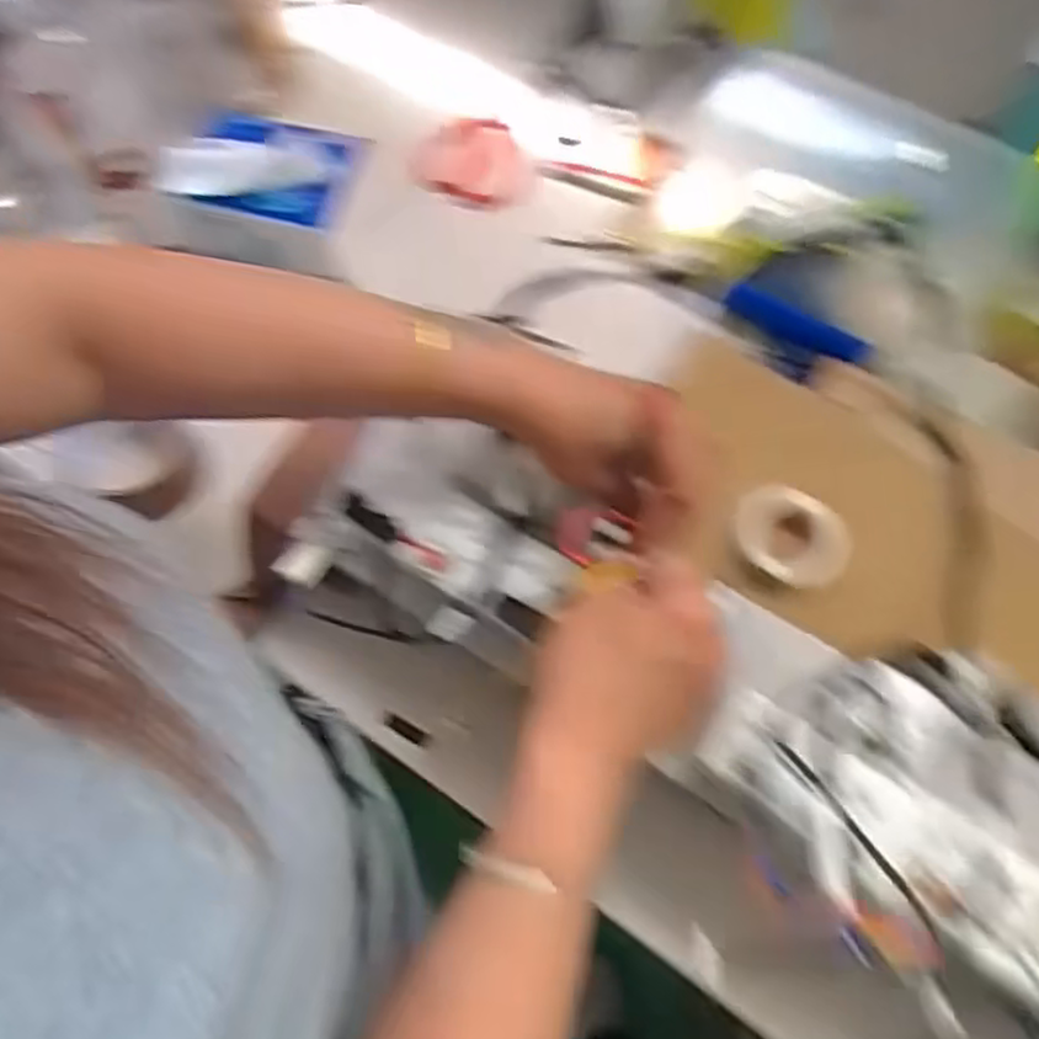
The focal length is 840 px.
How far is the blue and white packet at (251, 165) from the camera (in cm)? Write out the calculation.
Edges: (163, 153), (347, 191)
Actual size ≈ 13.7 cm
Apparent size = sqrt((347 - 163)^2 + (191 - 153)^2) = 188 px
Depth = focal length * actual size / apparent size = 840 * 13.7 / 188 = 61.2 cm
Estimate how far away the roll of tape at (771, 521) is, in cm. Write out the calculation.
Edges: (732, 536), (850, 536)
Actual size ≈ 7.5 cm
Apparent size = 850 - 732 = 118 px
Depth = focal length * actual size / apparent size = 840 * 7.5 / 118 = 53.4 cm
